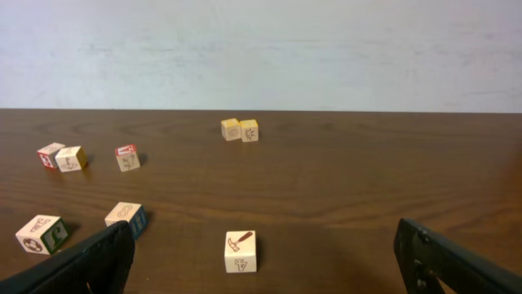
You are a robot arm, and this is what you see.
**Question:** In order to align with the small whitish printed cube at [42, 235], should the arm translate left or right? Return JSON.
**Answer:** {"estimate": "left"}

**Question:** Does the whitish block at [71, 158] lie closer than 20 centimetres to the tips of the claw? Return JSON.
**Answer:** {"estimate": false}

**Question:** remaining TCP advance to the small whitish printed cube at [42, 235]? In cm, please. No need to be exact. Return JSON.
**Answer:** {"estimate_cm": 14}

